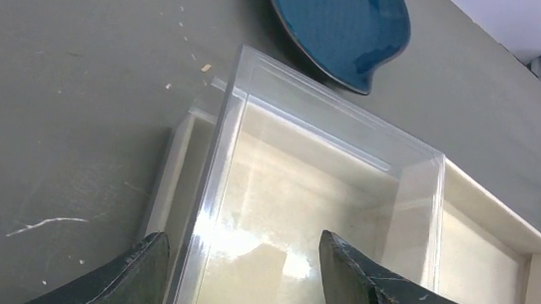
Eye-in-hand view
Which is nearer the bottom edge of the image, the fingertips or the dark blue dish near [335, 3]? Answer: The fingertips
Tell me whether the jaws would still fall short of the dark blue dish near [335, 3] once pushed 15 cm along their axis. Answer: Yep
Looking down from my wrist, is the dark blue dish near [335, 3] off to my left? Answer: Nope
